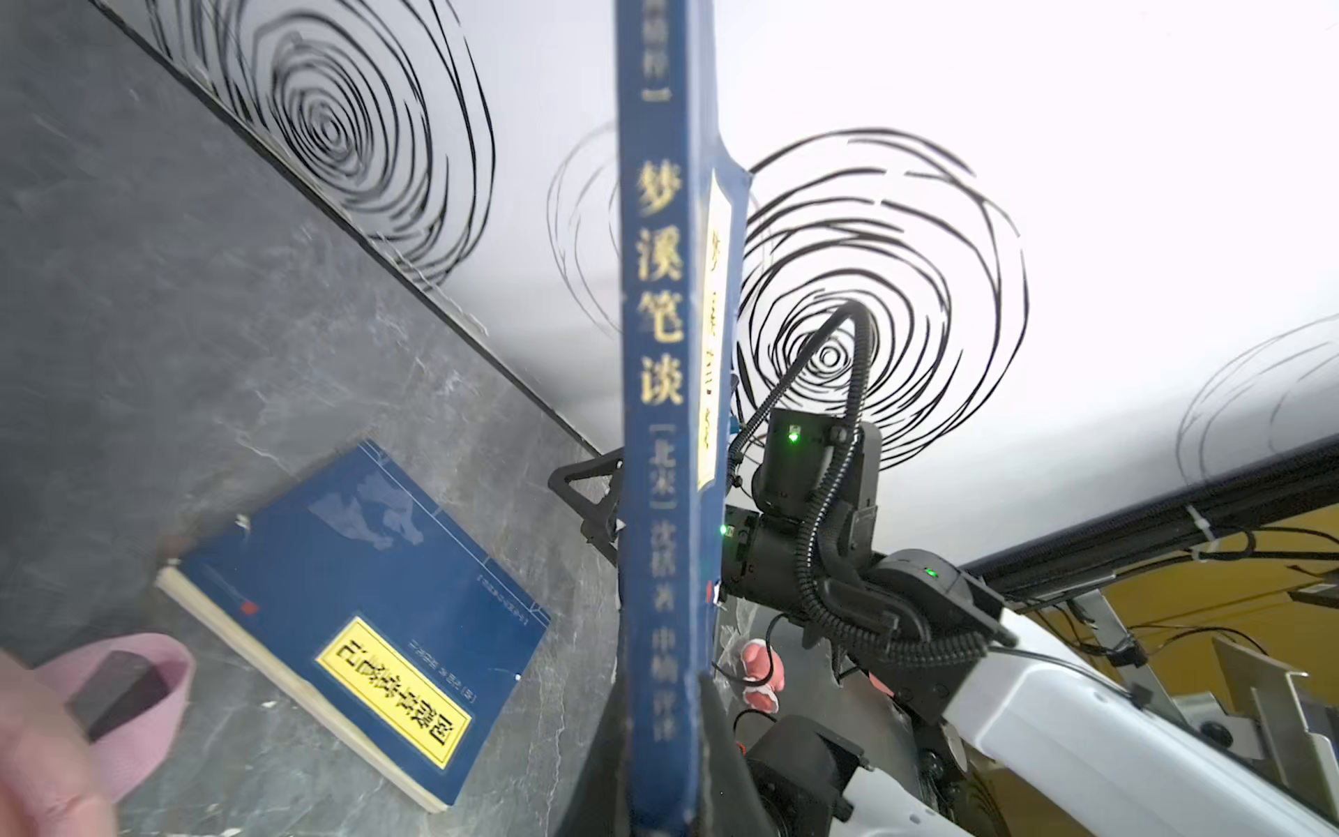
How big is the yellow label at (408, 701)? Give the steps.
Real span ≈ 9.1 cm
Endpoints: (336, 637), (457, 745)
Span in the image = √((457 − 336)² + (745 − 637)²) = 162 px
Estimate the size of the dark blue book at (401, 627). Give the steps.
Real span ≈ 18.2 cm
Endpoints: (262, 510), (501, 711)
Span in the image = √((501 − 262)² + (711 − 510)²) = 312 px
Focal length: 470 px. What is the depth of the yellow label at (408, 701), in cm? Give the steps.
Distance = focal length × real span ÷ span in the image = 470 × 9.1 ÷ 162 = 26.4 cm
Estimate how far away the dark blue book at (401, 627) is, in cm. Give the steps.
Distance = focal length × real span ÷ span in the image = 470 × 18.2 ÷ 312 = 27.4 cm
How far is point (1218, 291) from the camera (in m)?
0.36
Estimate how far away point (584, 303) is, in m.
0.47
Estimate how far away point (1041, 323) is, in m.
0.40
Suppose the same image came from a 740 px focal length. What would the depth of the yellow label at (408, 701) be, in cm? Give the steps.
Distance = focal length × real span ÷ span in the image = 740 × 9.1 ÷ 162 = 41.6 cm
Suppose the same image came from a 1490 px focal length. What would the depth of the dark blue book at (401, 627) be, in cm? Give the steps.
Distance = focal length × real span ÷ span in the image = 1490 × 18.2 ÷ 312 = 86.9 cm
